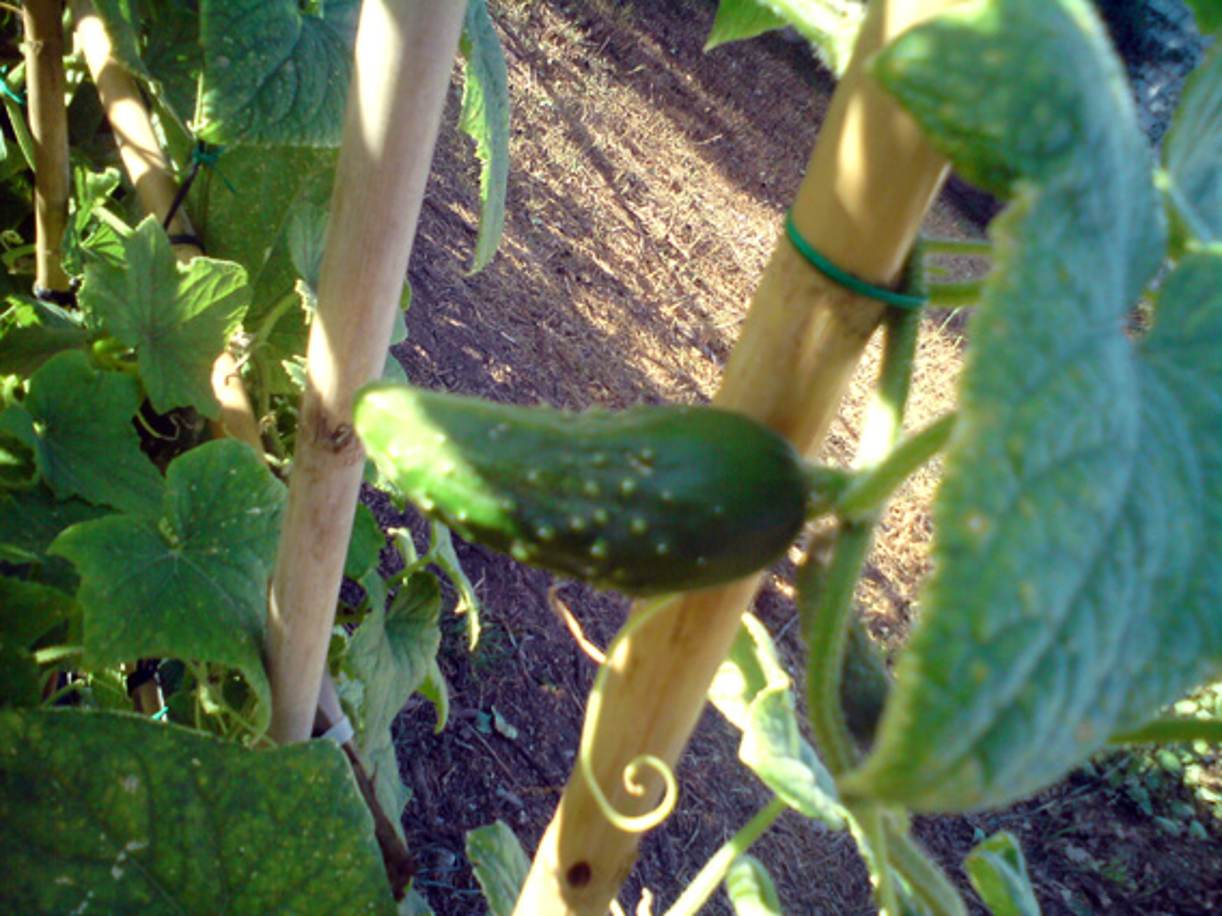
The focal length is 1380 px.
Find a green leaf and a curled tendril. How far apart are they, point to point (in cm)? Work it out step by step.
Green leaf: at (186, 567), depth ~ 45.1 cm
Curled tendril: at (634, 761), depth ~ 33.8 cm
Offset across the image ~ 15.0 cm
Depth offset = 45.1 - 33.8 = 11.3 cm
Total distance = sqrt(offset across the image**2 + depth offset**2) = sqrt(15.0**2 + 11.3**2) = 18.8 cm
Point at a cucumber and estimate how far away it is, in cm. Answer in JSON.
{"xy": [593, 486], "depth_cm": 28.5}
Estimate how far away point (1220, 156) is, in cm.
31.0
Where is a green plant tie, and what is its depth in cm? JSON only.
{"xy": [850, 276], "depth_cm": 28.9}
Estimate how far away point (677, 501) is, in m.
0.285
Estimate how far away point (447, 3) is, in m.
0.332
